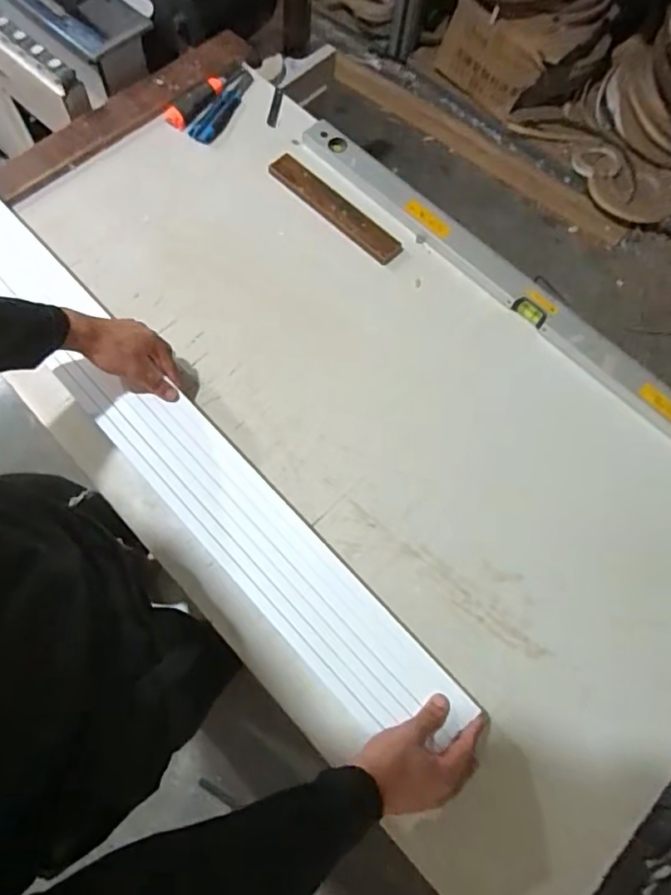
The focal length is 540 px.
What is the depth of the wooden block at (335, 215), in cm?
87.2
